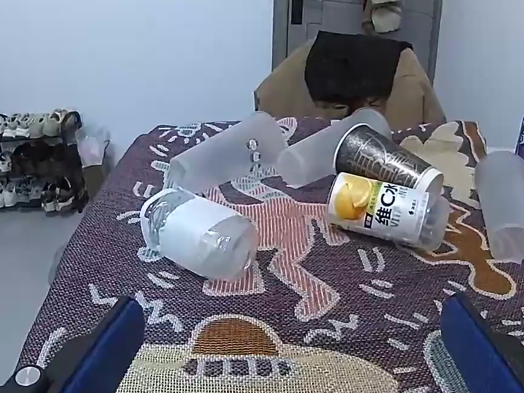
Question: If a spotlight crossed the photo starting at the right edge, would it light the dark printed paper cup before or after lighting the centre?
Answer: Before.

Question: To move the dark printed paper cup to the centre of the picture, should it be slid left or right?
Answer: Left.

